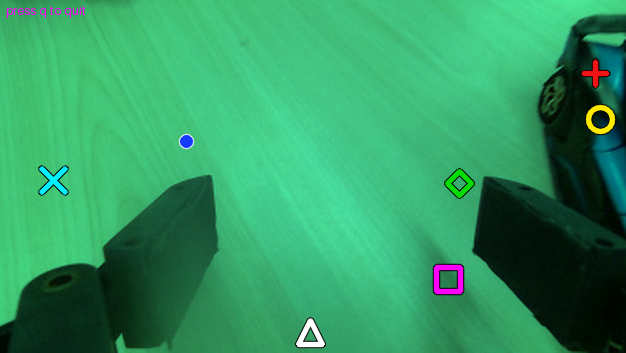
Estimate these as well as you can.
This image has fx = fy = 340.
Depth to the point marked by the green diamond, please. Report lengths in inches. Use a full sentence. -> Relative to the camera, the point marked by the green diamond sits at a depth of 5.2 inches.
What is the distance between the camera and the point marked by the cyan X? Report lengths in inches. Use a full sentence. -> The point marked by the cyan X appears at a camera distance of 5.4 inches.
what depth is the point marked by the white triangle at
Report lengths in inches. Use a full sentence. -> The z-distance from the camera to the point marked by the white triangle is 4.2 inches.
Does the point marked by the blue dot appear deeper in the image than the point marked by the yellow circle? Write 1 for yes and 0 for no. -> 1
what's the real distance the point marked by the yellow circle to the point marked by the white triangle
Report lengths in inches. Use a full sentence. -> From the point marked by the yellow circle to the point marked by the white triangle it is 4.8 inches.
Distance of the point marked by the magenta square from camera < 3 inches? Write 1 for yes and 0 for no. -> 0
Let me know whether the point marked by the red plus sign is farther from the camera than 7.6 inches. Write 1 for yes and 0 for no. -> 0
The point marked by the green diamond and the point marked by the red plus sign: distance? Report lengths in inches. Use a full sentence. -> Measured point to point, the point marked by the green diamond and the point marked by the red plus sign are 2.4 inches apart.
